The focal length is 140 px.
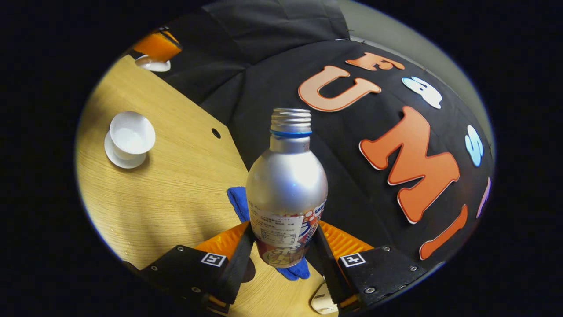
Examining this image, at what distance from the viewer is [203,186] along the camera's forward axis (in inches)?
12.06

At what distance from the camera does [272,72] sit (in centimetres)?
61.0

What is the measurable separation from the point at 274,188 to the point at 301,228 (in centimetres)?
4.3

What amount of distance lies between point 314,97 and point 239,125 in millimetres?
373

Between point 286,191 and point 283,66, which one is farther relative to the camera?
point 283,66

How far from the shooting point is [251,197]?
96 mm

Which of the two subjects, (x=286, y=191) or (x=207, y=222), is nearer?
(x=286, y=191)

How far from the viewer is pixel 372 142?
0.374 meters

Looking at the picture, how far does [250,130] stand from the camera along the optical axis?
59.7 centimetres

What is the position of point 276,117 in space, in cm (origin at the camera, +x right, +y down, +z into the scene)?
(-0.4, -3.3, 8.7)

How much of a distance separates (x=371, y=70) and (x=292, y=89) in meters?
0.397

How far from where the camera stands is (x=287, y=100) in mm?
531

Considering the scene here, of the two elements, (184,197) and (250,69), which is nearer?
(184,197)

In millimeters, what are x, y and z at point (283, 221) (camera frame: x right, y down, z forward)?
(1, 46, 90)

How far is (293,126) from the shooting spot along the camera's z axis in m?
0.084

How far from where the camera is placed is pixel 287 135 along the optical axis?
86 millimetres

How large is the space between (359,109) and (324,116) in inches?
5.09

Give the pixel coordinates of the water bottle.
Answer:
[286,189]
